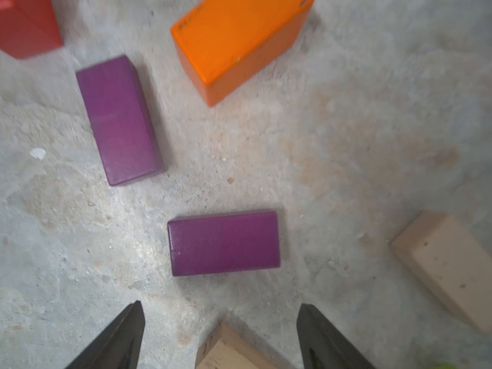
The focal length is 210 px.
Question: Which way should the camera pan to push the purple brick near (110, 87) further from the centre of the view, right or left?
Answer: right

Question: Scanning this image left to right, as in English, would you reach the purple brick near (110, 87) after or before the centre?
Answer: before

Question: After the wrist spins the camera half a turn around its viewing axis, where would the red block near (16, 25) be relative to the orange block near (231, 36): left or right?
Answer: right

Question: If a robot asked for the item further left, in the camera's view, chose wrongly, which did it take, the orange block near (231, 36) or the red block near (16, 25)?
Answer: the orange block

